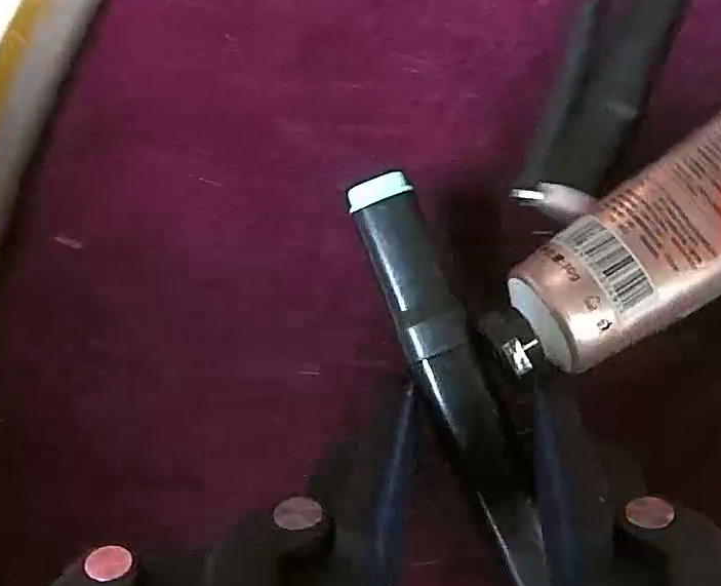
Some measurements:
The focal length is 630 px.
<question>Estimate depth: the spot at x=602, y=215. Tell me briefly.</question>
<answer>Roughly 4.5 inches from the viewpoint.</answer>
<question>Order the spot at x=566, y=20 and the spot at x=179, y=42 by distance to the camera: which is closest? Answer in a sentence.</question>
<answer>The spot at x=566, y=20 sits closer.</answer>
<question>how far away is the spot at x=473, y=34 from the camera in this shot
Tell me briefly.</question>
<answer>6.6 inches.</answer>
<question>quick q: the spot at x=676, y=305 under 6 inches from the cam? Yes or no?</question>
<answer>yes</answer>
